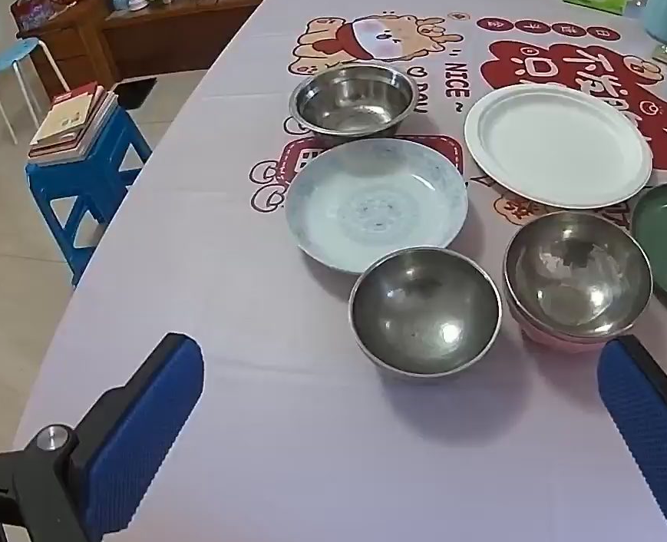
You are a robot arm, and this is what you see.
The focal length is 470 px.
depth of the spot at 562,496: 260 millimetres.
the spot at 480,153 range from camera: 452 millimetres.
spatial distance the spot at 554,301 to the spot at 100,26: 2480 millimetres.
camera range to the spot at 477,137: 465 millimetres.
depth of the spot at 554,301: 338 millimetres.
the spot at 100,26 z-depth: 1975 millimetres.
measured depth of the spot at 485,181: 448 millimetres.
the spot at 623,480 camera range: 255 millimetres.
